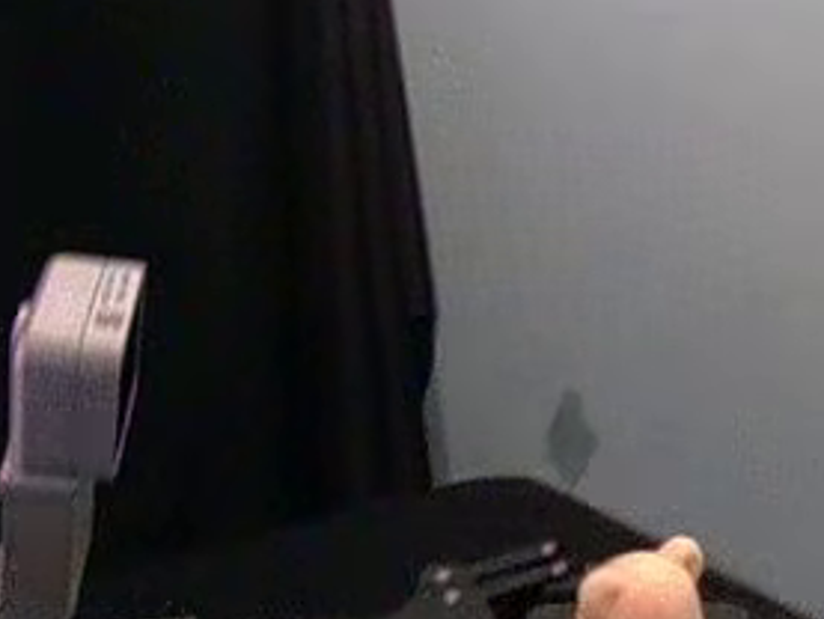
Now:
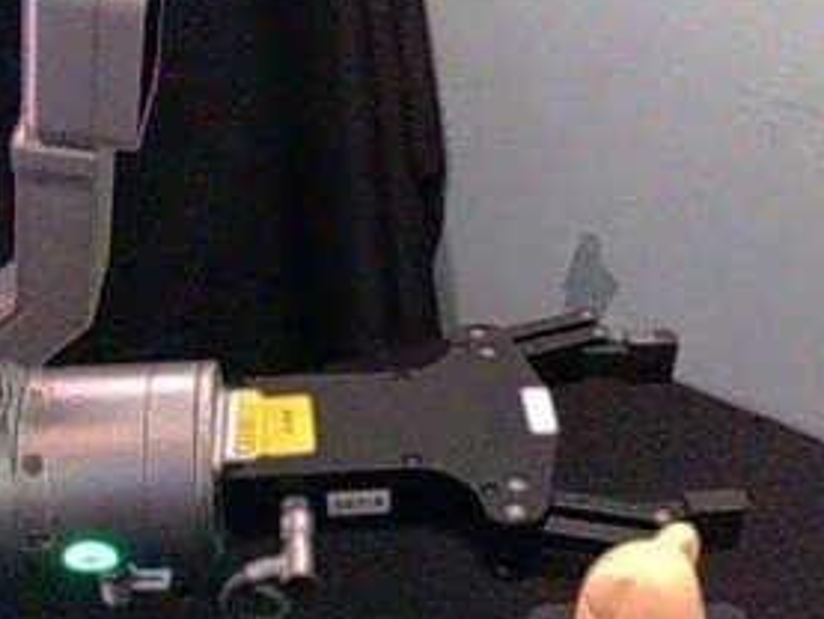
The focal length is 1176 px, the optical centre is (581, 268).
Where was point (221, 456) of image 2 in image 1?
out of view
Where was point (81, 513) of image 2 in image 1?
out of view
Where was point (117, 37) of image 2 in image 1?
[95, 385]
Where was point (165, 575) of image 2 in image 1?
out of view
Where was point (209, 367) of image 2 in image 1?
out of view
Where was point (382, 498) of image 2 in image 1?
out of view
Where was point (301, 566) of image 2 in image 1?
out of view
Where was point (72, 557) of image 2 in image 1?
out of view
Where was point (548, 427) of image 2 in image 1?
out of view
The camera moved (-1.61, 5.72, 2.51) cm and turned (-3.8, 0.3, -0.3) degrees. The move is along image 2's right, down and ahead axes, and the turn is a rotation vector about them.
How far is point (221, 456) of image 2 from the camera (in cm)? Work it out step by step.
Match in image 1: out of view, so can't triangulate
Depth by eye ≈ 32.7 cm
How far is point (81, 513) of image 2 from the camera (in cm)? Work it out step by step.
Match in image 1: out of view, so can't triangulate
Depth by eye ≈ 31.1 cm
